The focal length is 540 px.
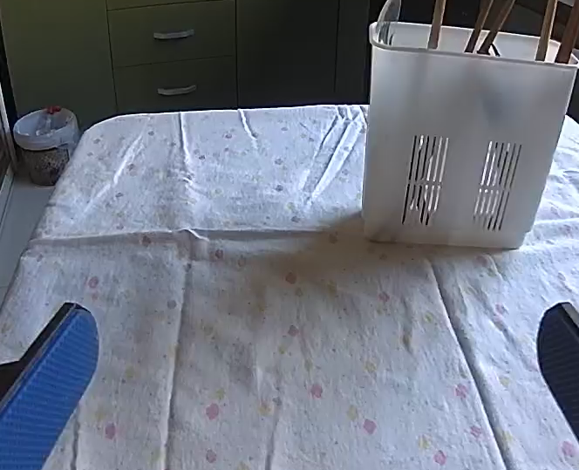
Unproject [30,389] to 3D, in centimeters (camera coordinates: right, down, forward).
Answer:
(-4.7, 2.9, 8.7)

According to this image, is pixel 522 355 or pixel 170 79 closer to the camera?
pixel 522 355

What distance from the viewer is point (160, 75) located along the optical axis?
6.255 feet

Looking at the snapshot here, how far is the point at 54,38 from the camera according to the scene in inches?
66.78

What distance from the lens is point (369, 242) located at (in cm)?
41.6

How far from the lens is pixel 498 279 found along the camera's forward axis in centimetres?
37.7

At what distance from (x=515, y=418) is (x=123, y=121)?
1.644 feet

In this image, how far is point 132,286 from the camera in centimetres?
37.4

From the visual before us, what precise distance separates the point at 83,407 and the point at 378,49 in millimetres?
283

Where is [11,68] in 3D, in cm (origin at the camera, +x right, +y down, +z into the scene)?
(-102.8, -57.5, 171.2)

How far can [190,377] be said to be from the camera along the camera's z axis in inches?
12.29

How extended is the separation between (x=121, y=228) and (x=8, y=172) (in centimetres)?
160.3

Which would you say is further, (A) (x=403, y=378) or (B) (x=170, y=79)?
(B) (x=170, y=79)

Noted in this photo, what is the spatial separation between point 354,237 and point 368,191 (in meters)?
0.045

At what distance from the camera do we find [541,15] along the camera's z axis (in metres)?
0.912

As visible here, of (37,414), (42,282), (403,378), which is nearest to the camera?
(37,414)

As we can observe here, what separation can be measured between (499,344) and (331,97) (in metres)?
1.950

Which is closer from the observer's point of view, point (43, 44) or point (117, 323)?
point (117, 323)

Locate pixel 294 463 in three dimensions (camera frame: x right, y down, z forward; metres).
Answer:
(0.001, 0.122, 0.267)

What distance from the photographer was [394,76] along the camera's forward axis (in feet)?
1.079

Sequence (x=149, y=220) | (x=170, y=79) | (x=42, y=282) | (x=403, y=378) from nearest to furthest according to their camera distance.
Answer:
1. (x=403, y=378)
2. (x=42, y=282)
3. (x=149, y=220)
4. (x=170, y=79)

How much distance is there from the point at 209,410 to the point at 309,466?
0.065 meters

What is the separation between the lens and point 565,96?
0.317m
